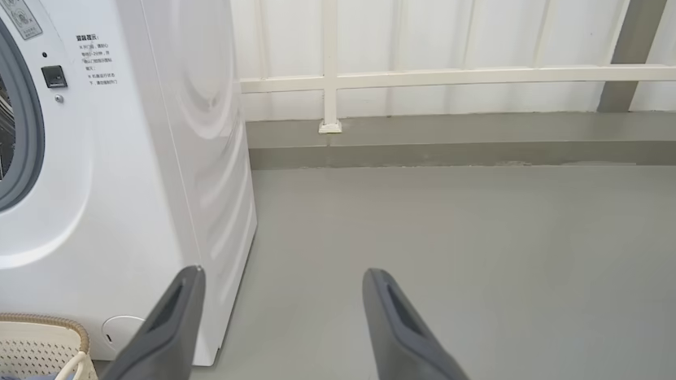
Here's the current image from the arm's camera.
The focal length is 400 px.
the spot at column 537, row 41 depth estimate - 1.178 m
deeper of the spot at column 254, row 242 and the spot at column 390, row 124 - The spot at column 390, row 124
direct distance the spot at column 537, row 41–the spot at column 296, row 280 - 0.925 m
